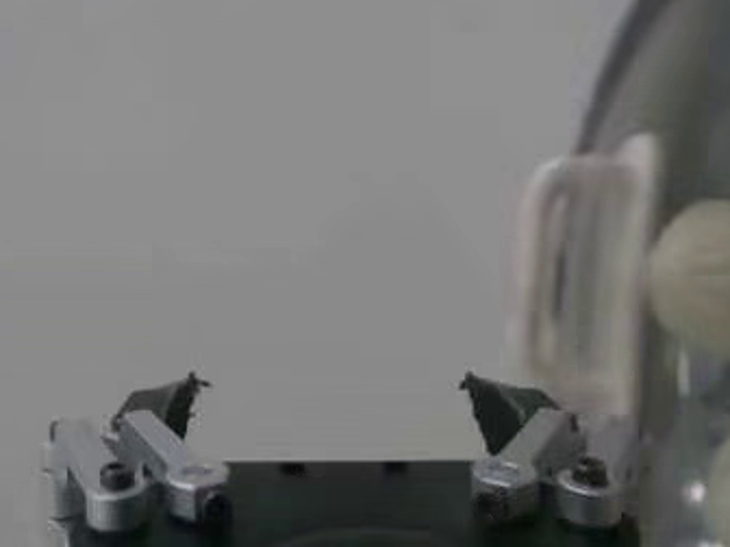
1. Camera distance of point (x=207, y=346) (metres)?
That's 0.574 m.
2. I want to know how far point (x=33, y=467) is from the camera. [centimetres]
Somewhere near 55.7 cm.
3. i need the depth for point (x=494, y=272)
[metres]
Around 0.605 m.
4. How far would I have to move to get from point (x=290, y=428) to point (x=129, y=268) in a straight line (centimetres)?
Looks like 18.4 cm.
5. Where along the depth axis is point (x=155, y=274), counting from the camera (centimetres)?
56.8 cm, roughly.
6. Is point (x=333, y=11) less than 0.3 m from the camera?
No
